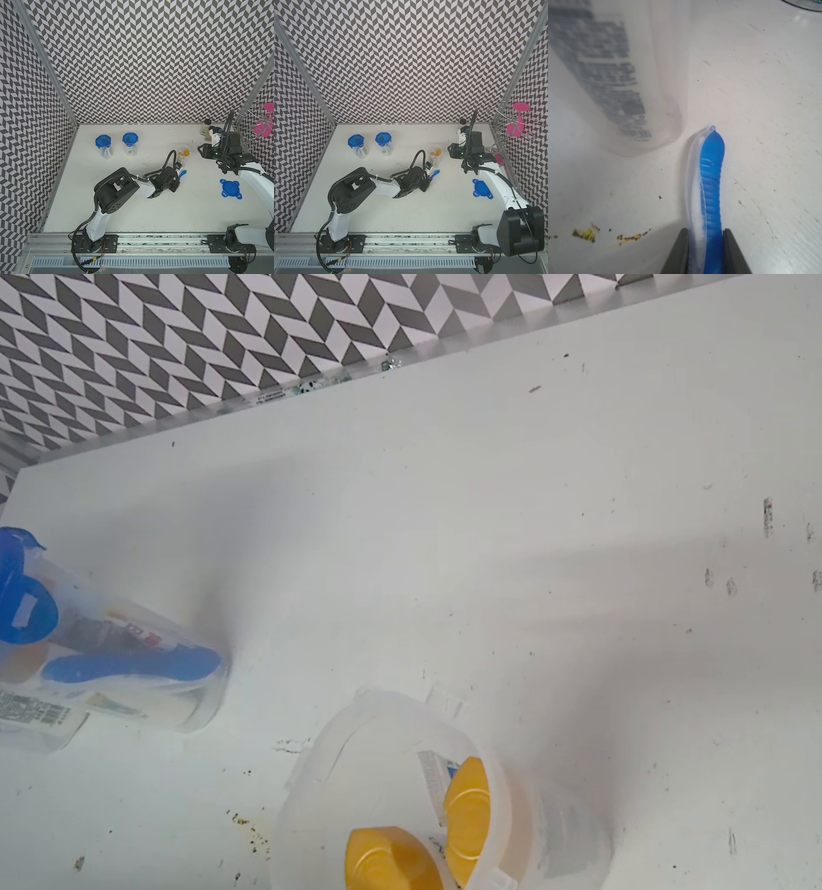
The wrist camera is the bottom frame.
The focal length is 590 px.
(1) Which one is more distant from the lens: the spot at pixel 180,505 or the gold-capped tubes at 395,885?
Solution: the spot at pixel 180,505
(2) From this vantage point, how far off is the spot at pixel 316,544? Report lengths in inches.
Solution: 17.9 in
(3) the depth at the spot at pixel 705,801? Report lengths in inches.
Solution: 9.5 in
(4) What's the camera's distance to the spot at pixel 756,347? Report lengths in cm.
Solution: 33.1 cm
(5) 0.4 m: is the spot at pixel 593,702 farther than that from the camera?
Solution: nope
